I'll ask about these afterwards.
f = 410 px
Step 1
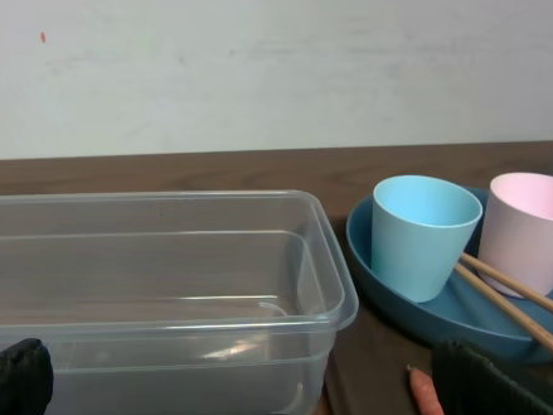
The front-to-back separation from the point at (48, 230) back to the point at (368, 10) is 25 cm.
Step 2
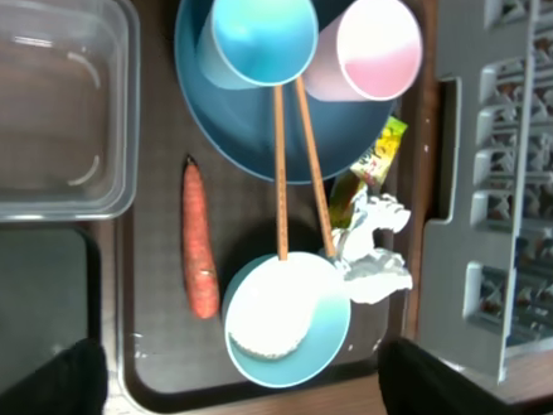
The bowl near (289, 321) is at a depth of 40 cm.
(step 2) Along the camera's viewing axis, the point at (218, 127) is 35 cm out.
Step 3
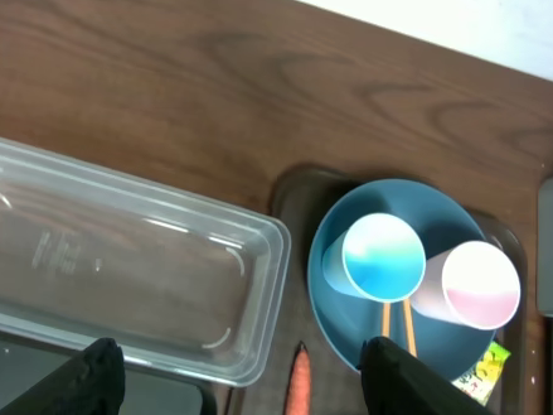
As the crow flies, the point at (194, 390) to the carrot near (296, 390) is 10 cm.
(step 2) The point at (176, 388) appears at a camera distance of 36 cm.
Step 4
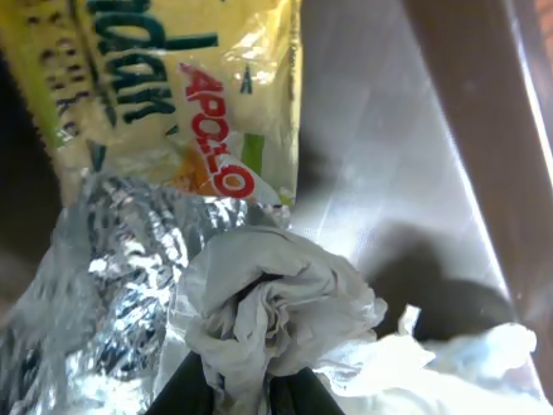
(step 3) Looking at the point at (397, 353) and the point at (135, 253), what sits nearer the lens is the point at (397, 353).
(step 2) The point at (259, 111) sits 37 cm from the camera.
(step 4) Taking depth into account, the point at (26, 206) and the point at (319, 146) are 7 cm apart.
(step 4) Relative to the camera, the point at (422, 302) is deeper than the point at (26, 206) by 3 cm.
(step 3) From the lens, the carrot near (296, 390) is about 38 cm away.
